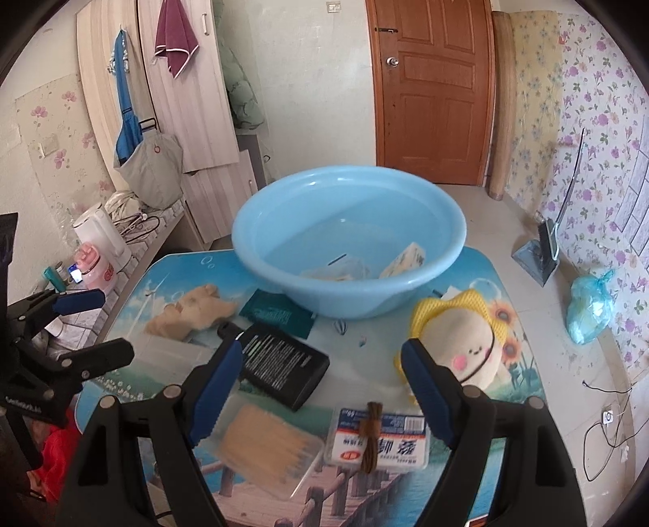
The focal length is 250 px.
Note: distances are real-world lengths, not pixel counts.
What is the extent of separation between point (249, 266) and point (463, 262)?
0.284 m

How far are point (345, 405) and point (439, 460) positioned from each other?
3.97 inches

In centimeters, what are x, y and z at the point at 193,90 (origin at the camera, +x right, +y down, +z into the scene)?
(-46.1, -66.1, 63.0)

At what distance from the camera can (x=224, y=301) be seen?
268mm

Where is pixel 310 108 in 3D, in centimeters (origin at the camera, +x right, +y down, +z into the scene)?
(-6.4, -102.3, 129.5)

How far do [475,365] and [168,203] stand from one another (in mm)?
1075

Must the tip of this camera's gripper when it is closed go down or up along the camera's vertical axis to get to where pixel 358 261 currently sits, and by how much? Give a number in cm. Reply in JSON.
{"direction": "up", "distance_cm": 5.2}

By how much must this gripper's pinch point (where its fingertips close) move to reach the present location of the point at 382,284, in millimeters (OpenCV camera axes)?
(42, -28, 41)

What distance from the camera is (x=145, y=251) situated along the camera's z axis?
70.9cm

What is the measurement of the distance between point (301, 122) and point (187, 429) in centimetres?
165.1

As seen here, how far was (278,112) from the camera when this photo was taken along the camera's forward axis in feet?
4.283

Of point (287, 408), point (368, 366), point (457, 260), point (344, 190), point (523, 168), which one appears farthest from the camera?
point (523, 168)

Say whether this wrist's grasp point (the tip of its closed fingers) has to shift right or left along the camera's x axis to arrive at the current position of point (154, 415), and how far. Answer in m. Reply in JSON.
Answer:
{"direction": "left", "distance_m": 0.053}

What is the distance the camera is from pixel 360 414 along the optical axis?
162 mm

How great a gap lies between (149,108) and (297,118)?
0.934m

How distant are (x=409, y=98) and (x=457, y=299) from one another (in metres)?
1.574

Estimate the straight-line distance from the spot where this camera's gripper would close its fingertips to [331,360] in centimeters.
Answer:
11.5

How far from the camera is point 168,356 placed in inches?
7.11

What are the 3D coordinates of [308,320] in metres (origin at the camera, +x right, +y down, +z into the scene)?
(-0.014, 0.052, 0.268)

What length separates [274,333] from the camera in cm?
23.5

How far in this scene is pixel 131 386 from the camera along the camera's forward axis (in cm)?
21.4

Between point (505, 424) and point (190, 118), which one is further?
point (190, 118)

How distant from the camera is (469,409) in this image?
6.0 cm

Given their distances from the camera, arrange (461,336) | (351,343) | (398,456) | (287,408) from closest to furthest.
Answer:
(398,456) < (461,336) < (287,408) < (351,343)

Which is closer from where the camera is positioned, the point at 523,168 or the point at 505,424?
the point at 505,424

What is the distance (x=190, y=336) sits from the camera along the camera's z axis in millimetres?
266

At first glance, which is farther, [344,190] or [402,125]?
[402,125]
